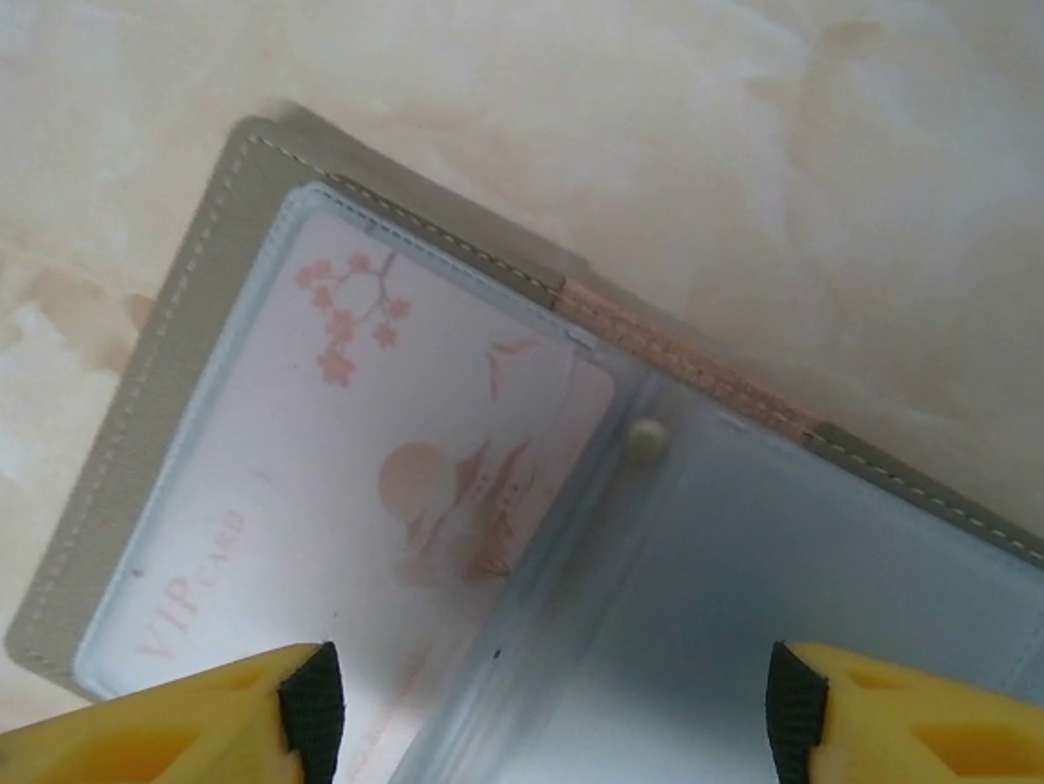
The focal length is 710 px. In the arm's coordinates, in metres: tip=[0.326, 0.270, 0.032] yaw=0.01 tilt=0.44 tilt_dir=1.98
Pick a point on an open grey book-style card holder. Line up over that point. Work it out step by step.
Open grey book-style card holder: pixel (840, 568)
Going straight down, the gripper lands at: (571, 642)
Error right in the image ≈ 0.038 m
Error up in the image ≈ 0.013 m
Image right, in the arm's axes = (cos(yaw), sin(yaw)) = (cos(0.01), sin(0.01)) = (1.000, 0.010)
Image up, in the arm's axes = (-sin(yaw), cos(yaw)) = (-0.010, 1.000)
Move = error right · image right + error up · image up = 0.038 · (1.000, 0.010) + 0.013 · (-0.010, 1.000) = (0.038, 0.013) m
Goal = tip + move = (0.326, 0.270) + (0.038, 0.013) = (0.364, 0.283) m
Length of the move = √(0.038² + 0.013²) = 0.040 m
Lined up to begin with (within 0.02 m)? 0.040 ≥ 0.02, so no
